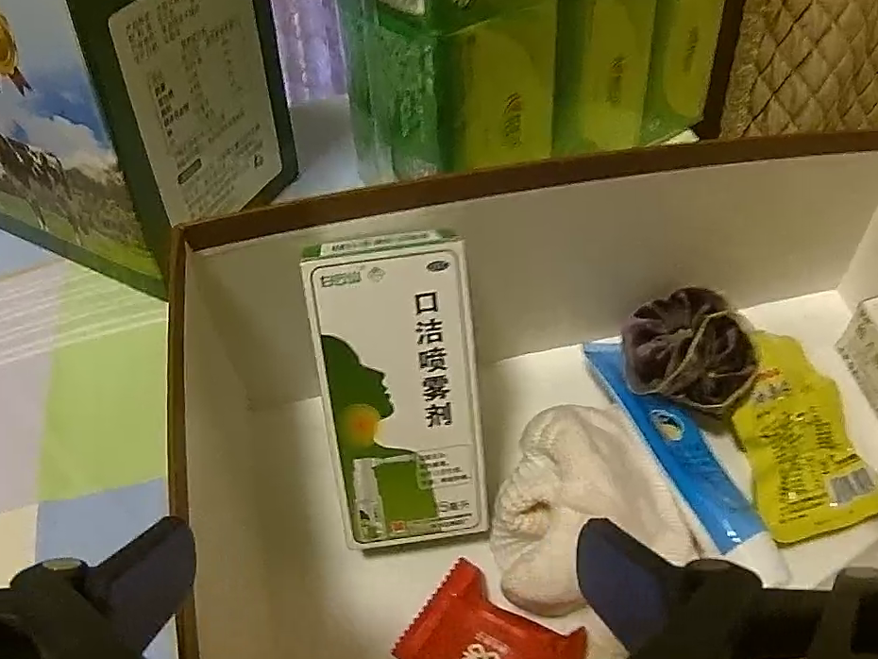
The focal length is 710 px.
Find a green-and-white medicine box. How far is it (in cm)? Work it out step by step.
Position in the image: (386, 302)
Edge pixels: (322, 400), (476, 377)
Apparent span = √((476 − 322)² + (400 − 377)²) = 156 px
Actual span ≈ 5.5 cm
Distance from the camera = focal length × actual span ÷ apparent span = 710 × 5.5 ÷ 156 = 25.0 cm
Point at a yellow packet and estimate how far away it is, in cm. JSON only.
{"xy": [811, 485], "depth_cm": 27.0}
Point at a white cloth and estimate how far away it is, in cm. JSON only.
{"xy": [585, 464], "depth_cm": 23.4}
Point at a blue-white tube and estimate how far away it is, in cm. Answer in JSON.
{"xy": [722, 511], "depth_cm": 25.7}
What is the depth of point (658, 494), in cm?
26.3
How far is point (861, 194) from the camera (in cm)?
29.1
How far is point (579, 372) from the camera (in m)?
0.331
